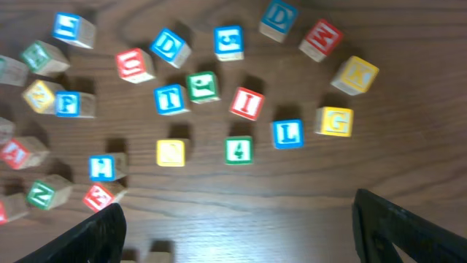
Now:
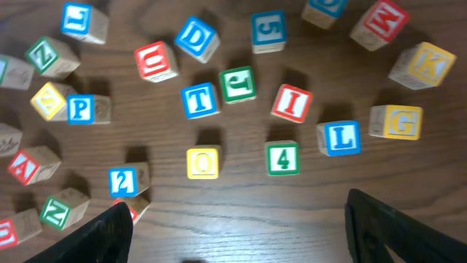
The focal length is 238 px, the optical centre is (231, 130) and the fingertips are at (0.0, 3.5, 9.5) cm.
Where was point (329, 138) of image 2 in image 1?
[277, 133]
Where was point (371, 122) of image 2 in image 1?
[316, 121]
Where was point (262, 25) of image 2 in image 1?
[223, 37]
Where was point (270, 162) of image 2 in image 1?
[227, 153]
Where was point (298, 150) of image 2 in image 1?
[251, 143]
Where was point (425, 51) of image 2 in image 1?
[355, 64]
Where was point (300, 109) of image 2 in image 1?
[254, 108]
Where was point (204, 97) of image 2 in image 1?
[174, 96]
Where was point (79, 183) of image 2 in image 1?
[63, 169]
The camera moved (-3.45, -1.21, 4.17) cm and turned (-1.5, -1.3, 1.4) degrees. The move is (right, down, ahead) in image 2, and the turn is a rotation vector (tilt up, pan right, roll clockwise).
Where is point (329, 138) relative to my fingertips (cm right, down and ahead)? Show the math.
Match in image 1: (277, 133)
Lens distortion: small
Corrected for the turn = (277, 133) rotated by (1.5, 1.3, -1.4) degrees = (283, 126)
Parallax in x = 283 - 329 = -46 px
Pixels from centre = 283 - 231 = 52 px
Depth = (focal length * move right - pixels from centre * move ahead) / parallax = (238 * (-3.45) - 52 * 4.17) / (-46) = (-821.1 - 216.84) / (-46) = -1037.94 / (-46) = 22.6 cm
Right of the camera = (x - centre x) * depth / focal length = (329 - 231) * 22.6 / 238 = 9.3 cm
Down from the camera = (y - centre y) * depth / focal length = (138 - 130) * 22.6 / 238 = 0.8 cm
From the fingertips = (right, down, depth) - fingertips = (9.3, 0.8, 22.6) - (0.0, 3.5, 9.5) = (9.3, -2.7, 13.1) cm
Is that point where the fingertips would close? no
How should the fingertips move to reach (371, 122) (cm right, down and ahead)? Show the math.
Match in image 1: (316, 121)
Lens distortion: small
Corrected for the turn = (316, 121) rotated by (1.5, 1.3, -1.4) degrees = (322, 112)
Parallax in x = 322 - 371 = -49 px
Pixels from centre = 322 - 231 = 91 px
Depth = (focal length * move right - pixels from centre * move ahead) / parallax = (238 * (-3.45) - 91 * 4.17) / (-49) = (-821.1 - 379.47) / (-49) = -1200.57 / (-49) = 24.5 cm
Right of the camera ≈ 14.6 cm
Down from the camera ≈ -0.8 cm
From the fingertips = (right, down, depth) - fingertips = (14.6, -0.8, 24.5) - (0.0, 3.5, 9.5) = (14.6, -4.3, 15.0) cm
Is that point where the fingertips would close? no
